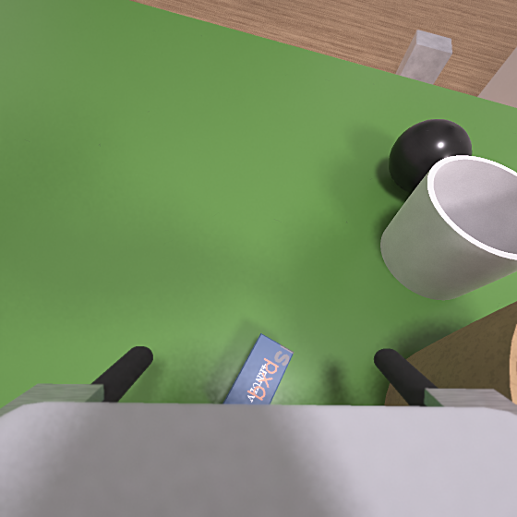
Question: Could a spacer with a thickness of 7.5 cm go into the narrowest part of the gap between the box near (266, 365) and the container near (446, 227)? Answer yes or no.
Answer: yes

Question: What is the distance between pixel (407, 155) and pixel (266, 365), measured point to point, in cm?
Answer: 21.3 cm

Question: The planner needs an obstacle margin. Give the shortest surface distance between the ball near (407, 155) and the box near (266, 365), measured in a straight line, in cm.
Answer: 18.8 cm

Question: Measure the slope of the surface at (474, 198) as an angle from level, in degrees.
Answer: 88°

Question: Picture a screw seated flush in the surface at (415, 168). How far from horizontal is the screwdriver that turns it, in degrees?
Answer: 12°

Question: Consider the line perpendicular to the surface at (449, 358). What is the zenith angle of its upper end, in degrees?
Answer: 86°

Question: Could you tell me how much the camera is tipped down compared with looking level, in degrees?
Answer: 60°

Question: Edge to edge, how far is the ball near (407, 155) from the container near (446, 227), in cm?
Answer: 1.0 cm

